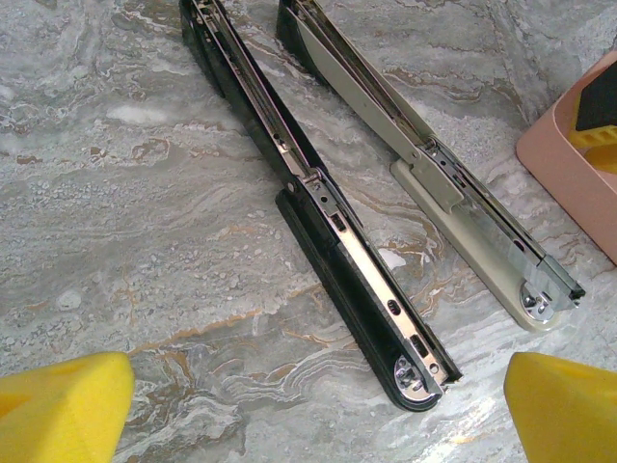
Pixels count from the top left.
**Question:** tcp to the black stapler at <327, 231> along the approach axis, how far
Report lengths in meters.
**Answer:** 0.120 m

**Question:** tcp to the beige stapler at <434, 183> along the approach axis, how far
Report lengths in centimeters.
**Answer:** 16.9 cm

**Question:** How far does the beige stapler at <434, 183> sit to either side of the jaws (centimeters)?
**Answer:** Right 7.6 cm

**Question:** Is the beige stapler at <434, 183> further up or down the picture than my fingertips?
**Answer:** Up

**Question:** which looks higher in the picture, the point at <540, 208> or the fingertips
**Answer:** The point at <540, 208>

